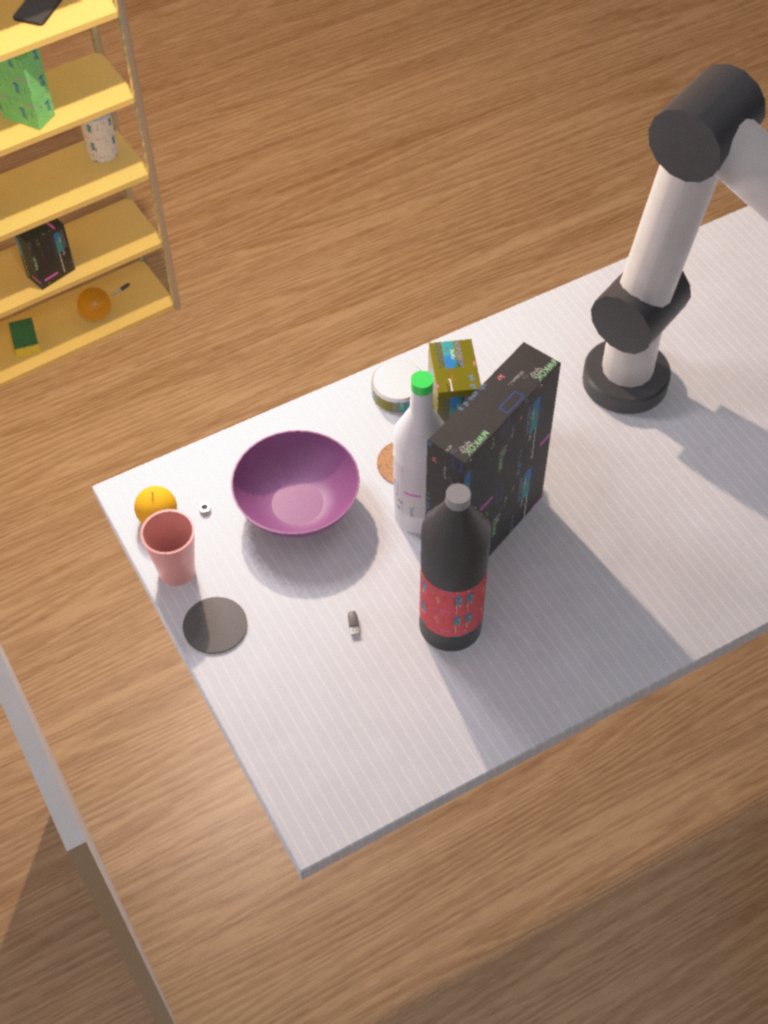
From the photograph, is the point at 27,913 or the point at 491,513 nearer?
the point at 491,513

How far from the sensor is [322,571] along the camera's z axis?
1994mm

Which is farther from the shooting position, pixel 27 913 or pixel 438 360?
pixel 27 913

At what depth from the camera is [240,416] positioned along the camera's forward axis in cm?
328.4

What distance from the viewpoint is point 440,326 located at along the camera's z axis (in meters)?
3.442

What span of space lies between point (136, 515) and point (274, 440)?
0.758 feet

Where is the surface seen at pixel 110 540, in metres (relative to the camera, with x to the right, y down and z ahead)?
(-0.606, 0.063, 3.084)

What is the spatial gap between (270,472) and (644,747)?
44.18 inches

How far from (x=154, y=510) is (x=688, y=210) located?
2.773 feet

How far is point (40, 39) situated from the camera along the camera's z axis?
2734 mm

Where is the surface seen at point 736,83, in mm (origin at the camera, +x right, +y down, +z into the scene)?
(434, -527, 1713)

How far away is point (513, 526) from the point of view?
6.640 ft

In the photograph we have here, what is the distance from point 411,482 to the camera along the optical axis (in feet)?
6.335

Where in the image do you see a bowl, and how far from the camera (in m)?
(295, 483), 2.079 m

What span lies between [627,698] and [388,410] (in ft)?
1.934

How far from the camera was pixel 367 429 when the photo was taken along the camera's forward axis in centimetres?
214.2

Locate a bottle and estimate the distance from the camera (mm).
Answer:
(453,571), 1750 mm

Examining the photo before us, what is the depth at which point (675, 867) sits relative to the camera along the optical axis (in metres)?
2.642

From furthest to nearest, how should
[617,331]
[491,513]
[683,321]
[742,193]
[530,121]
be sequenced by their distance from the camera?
[530,121]
[683,321]
[617,331]
[491,513]
[742,193]
